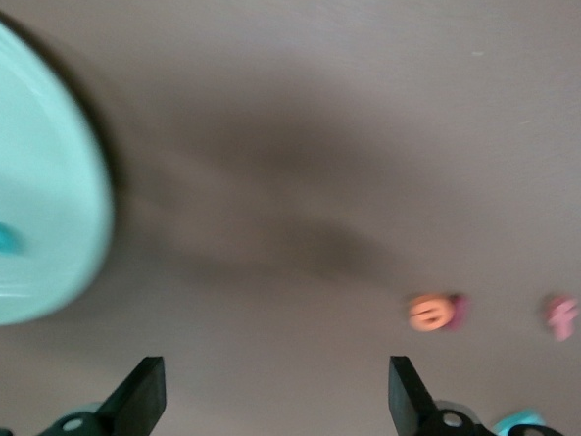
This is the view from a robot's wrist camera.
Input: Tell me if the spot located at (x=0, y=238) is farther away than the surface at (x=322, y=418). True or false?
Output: False.
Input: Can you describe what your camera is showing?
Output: Your two dark gripper fingers are at the bottom of the view over a plain grey-brown surface, with part of a pale turquoise dish on the left and a few small orange, pink and teal pieces on the right.
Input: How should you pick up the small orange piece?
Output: Close your fingers gently around its sides, taking care not to knock the pink piece touching it.
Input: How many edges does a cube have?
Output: Twelve edges
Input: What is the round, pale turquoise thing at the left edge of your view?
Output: It looks like a plate or shallow dish, only partly in view.
